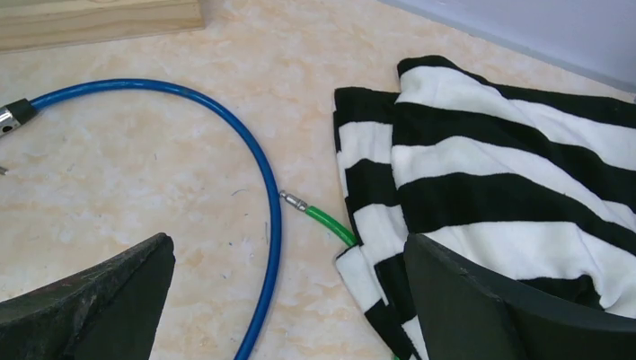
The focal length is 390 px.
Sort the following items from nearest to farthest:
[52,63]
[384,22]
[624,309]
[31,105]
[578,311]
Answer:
[578,311] → [624,309] → [31,105] → [52,63] → [384,22]

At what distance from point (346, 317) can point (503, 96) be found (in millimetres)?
332

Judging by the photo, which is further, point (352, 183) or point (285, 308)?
point (352, 183)

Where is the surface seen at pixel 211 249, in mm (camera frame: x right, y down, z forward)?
(-110, 71, 395)

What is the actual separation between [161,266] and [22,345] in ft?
0.23

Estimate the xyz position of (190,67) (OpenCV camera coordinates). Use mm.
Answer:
(-158, -139, 478)

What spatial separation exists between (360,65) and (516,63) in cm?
21.7

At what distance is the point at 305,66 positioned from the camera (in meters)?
0.50

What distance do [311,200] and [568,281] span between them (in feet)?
0.82

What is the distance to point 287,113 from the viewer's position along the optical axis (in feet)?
1.53

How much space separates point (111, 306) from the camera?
0.10 metres

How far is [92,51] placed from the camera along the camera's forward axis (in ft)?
1.55

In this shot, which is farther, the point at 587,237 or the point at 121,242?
the point at 121,242

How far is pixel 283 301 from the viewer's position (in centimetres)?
38.3

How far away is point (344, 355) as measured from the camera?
14.54 inches

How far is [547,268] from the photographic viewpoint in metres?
0.35

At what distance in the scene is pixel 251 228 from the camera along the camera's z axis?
1.338 ft
